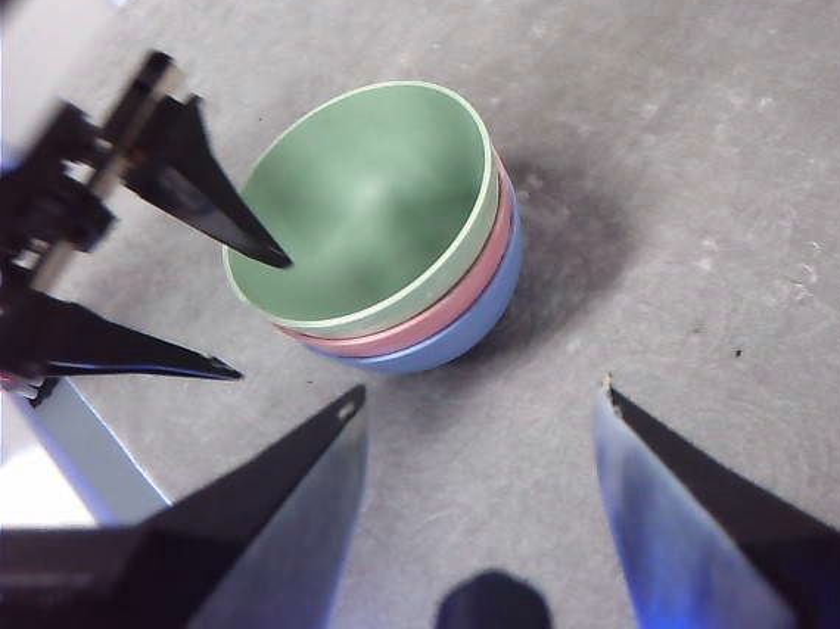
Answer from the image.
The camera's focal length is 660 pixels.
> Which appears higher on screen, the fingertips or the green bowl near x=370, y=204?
The green bowl near x=370, y=204.
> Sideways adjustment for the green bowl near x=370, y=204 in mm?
Left 69 millimeters.
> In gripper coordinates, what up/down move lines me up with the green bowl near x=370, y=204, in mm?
Down 36 millimeters.
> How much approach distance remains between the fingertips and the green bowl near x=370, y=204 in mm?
About 282 millimeters.
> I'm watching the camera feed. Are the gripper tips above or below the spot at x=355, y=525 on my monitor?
Above.
